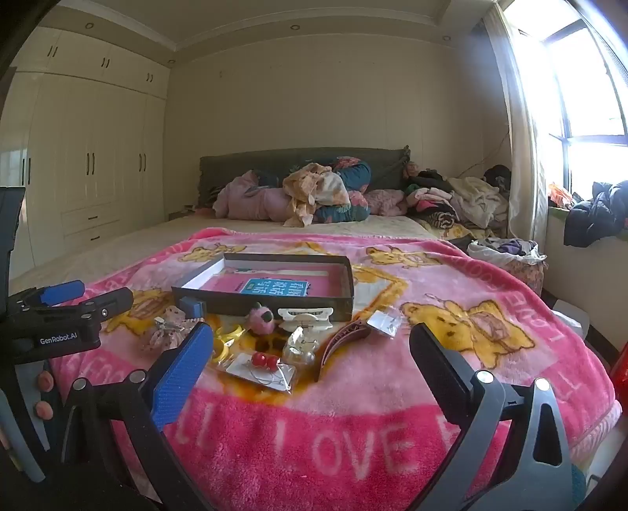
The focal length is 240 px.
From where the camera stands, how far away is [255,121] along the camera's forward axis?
225.8 cm

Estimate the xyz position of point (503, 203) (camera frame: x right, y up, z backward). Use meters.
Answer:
(1.483, 0.424, -1.394)

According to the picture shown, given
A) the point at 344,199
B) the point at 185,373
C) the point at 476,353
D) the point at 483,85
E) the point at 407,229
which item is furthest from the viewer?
the point at 483,85

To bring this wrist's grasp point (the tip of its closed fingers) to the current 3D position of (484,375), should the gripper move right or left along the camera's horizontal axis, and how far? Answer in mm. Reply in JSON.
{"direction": "right", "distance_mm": 59}

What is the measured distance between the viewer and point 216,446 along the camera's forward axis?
0.477ft

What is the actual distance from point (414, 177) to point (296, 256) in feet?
5.37

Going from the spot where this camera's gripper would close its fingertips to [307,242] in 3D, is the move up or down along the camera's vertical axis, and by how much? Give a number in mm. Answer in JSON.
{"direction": "up", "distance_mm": 86}

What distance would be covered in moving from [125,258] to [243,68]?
2580 mm

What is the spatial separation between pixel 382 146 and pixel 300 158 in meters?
0.83

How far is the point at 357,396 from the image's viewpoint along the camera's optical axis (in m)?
0.21

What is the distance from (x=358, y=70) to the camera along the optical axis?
76.58 inches

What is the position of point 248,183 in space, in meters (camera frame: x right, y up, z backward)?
(-0.566, 0.667, -2.042)

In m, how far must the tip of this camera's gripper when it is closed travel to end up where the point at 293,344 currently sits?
0.14

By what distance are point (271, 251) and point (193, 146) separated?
2493 millimetres

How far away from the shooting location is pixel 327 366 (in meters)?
0.26

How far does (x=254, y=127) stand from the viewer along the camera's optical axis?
227.5 centimetres

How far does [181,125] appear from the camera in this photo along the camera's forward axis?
7.721 ft

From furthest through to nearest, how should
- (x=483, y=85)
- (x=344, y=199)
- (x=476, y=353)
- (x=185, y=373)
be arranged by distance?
(x=483, y=85)
(x=344, y=199)
(x=476, y=353)
(x=185, y=373)

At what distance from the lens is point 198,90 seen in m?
2.21

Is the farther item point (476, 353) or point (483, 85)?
point (483, 85)

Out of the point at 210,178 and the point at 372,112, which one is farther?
the point at 210,178

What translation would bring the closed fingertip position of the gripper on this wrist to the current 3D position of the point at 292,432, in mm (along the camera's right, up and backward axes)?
(-18, -114, -39)

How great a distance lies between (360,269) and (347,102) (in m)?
2.22

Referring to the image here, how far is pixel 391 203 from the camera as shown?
1.72 metres

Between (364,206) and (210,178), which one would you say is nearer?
(364,206)

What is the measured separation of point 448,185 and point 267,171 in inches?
64.76

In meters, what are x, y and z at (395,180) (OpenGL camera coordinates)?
(0.763, 0.701, -2.020)
